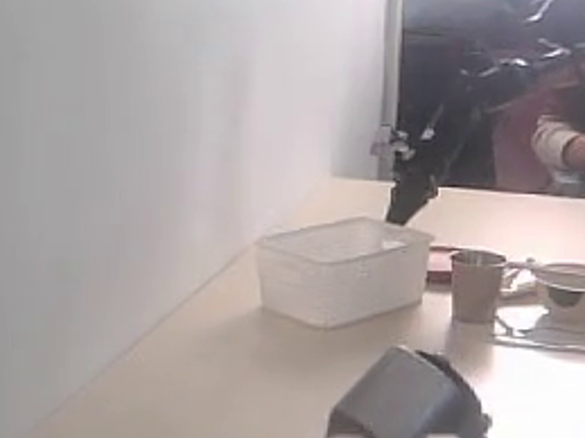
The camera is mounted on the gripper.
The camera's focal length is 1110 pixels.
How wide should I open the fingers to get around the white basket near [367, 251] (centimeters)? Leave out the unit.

19.4

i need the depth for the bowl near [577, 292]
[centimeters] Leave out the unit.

122.9

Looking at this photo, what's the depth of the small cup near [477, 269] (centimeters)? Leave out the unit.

120.8

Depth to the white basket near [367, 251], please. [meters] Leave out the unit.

1.267

